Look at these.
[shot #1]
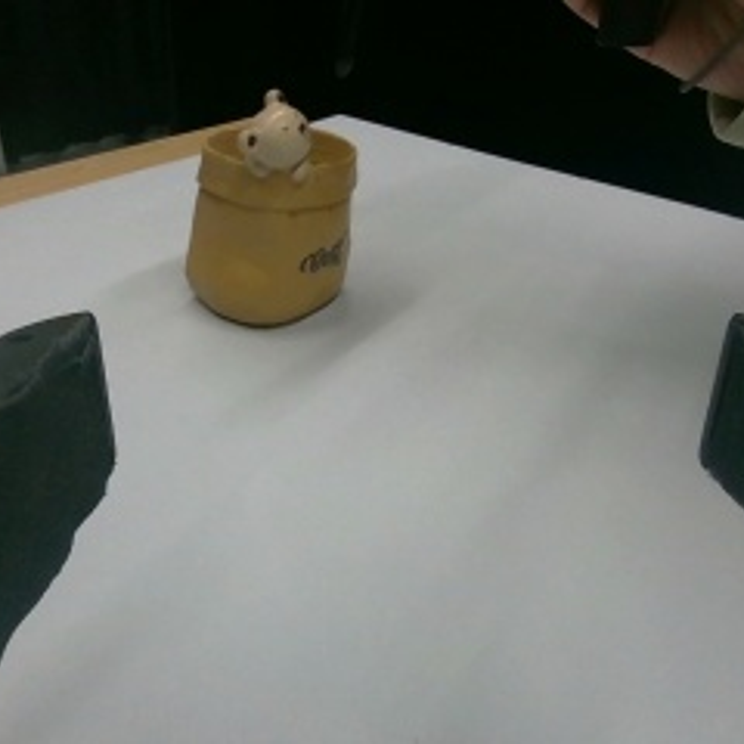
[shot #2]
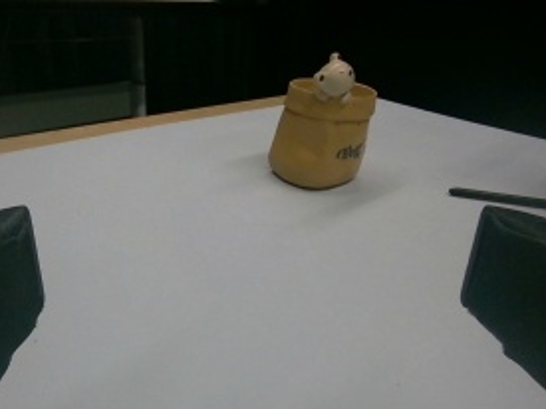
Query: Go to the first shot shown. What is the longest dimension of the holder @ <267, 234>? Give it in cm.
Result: The object referred to as the holder @ <267, 234> is roughly 10.2 cm long.
